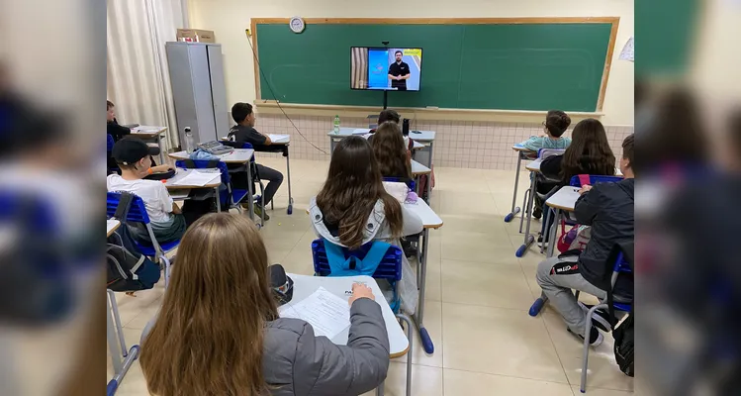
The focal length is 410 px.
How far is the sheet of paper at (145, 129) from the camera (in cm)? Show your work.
Edge pixels: (131, 128), (164, 129)
Physical size ≈ 36.8 cm
Size in pixels = √((164 - 131)² + (129 - 128)²) = 33 px
Depth = focal length × physical size / size in pixels = 410 × 36.8 / 33 = 457.2 cm
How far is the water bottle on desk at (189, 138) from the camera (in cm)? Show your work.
Edge pixels: (186, 126), (190, 153)
Physical size ≈ 23.7 cm
Size in pixels = √((190 - 186)² + (153 - 126)²) = 27 px
Depth = focal length × physical size / size in pixels = 410 × 23.7 / 27 = 359.9 cm
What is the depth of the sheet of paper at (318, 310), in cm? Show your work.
Edge pixels: (282, 307), (336, 336)
Physical size ≈ 19.6 cm
Size in pixels = √((336 - 282)² + (336 - 307)²) = 61 px
Depth = focal length × physical size / size in pixels = 410 × 19.6 / 61 = 131.7 cm
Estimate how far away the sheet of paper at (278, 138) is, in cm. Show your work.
Edge pixels: (267, 135), (290, 136)
Physical size ≈ 23.1 cm
Size in pixels = √((290 - 267)² + (136 - 135)²) = 23 px
Depth = focal length × physical size / size in pixels = 410 × 23.1 / 23 = 411.8 cm
